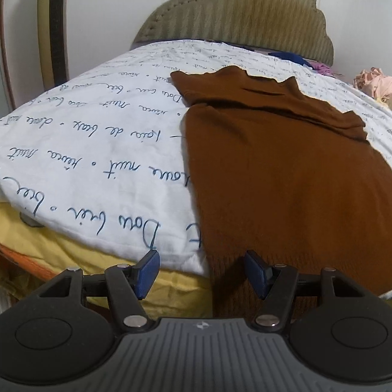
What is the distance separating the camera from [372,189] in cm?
24.4

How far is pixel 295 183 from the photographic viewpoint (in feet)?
0.742

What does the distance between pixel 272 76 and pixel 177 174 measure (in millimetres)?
545

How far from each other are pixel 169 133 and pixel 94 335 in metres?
0.243

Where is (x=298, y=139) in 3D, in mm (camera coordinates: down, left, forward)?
(-85, -152, 308)

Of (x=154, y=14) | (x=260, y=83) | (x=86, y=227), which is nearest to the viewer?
(x=86, y=227)

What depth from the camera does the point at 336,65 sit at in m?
1.808

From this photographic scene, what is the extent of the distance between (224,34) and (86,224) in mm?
1504

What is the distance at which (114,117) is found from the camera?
272 mm

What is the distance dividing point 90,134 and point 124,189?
10.2 cm

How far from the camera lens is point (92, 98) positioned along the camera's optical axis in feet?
1.005

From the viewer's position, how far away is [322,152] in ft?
0.961

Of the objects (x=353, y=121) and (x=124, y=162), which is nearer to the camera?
(x=124, y=162)

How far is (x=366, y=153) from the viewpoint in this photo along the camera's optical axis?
325 mm

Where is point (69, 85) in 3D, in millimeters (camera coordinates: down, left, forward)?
(-206, 235, 338)

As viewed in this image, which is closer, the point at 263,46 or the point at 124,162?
the point at 124,162

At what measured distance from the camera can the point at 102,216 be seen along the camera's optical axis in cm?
16.8

